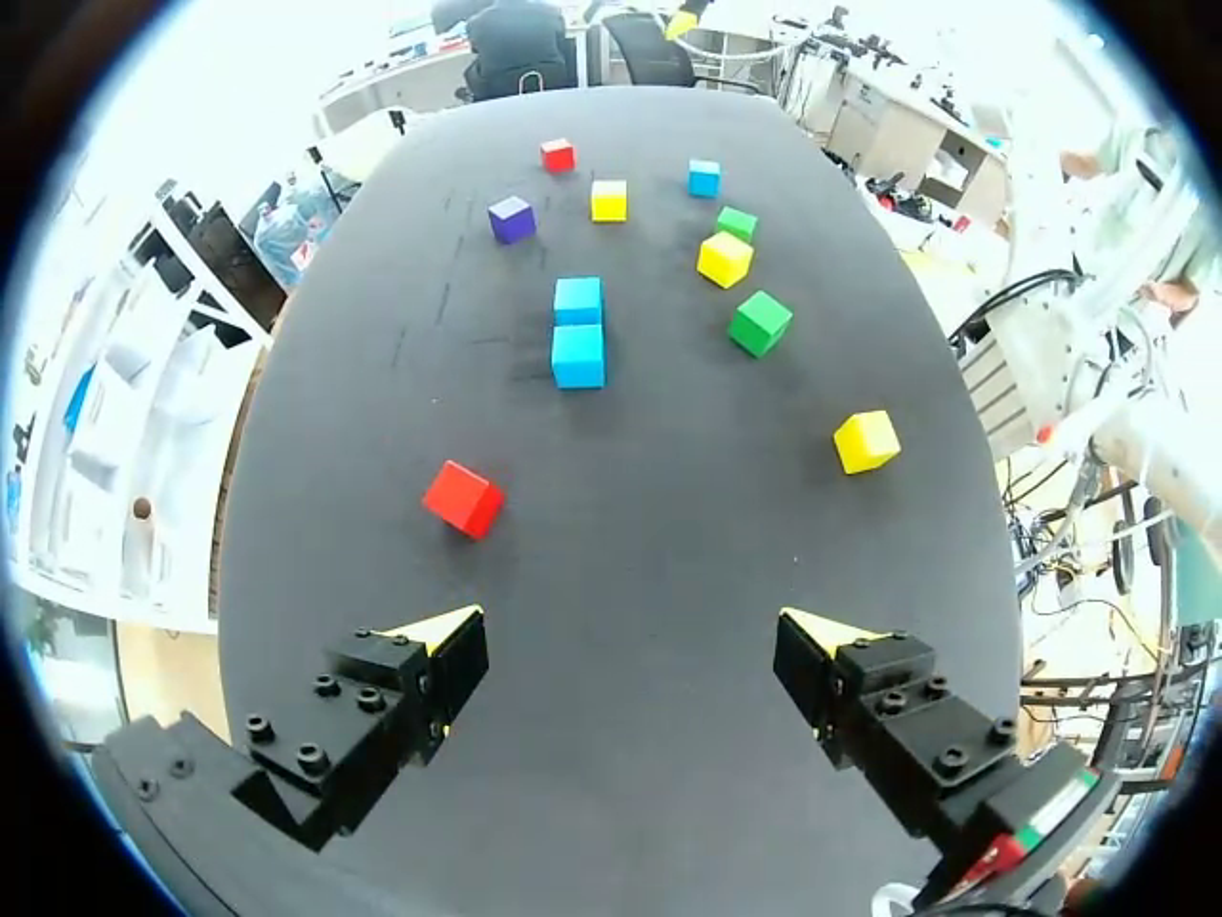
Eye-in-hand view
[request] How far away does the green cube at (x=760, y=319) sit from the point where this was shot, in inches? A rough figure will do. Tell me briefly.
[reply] The distance from the camera to the green cube at (x=760, y=319) is 10 in.
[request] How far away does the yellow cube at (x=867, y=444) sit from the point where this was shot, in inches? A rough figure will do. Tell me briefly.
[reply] The distance from the camera to the yellow cube at (x=867, y=444) is 8 in.
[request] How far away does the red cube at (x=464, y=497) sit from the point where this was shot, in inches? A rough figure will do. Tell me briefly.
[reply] The distance from the camera to the red cube at (x=464, y=497) is 8 in.
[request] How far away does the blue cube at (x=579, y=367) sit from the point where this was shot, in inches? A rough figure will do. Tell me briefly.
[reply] The distance from the camera to the blue cube at (x=579, y=367) is 9 in.
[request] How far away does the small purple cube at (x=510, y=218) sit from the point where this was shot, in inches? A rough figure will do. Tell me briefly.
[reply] The distance from the camera to the small purple cube at (x=510, y=218) is 11 in.
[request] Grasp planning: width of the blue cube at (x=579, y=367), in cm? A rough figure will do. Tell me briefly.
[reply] A grasp on the blue cube at (x=579, y=367) requires a jaw opening of about 3 cm.
